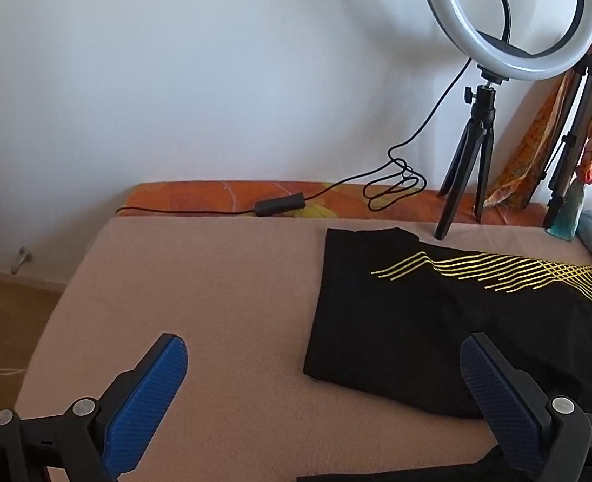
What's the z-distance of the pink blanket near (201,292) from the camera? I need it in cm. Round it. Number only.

35

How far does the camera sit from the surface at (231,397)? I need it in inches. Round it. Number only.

10

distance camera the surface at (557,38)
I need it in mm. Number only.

309

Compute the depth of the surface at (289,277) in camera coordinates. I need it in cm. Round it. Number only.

37

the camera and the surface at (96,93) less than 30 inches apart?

yes

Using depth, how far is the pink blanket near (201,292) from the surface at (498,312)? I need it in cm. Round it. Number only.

34

